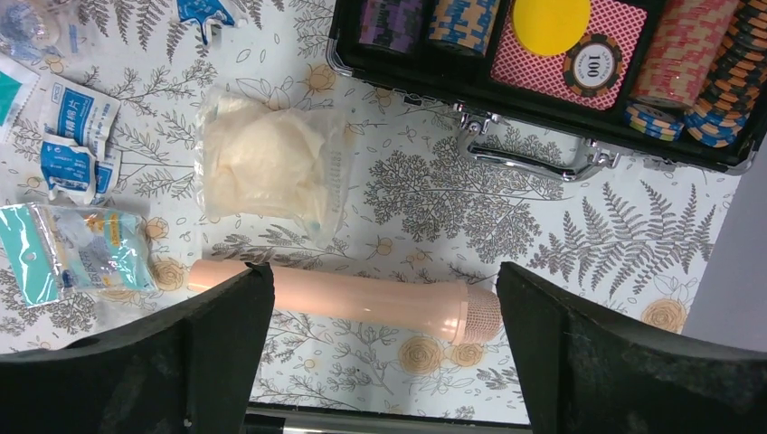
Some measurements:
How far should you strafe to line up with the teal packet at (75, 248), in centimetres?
Left 23.0 cm
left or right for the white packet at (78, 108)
Left
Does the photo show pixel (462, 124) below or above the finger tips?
Above
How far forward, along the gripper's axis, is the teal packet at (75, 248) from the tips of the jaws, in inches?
Around 3.4 in
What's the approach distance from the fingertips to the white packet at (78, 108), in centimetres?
Around 14.9 cm
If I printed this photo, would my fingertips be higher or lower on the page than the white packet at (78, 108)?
Lower
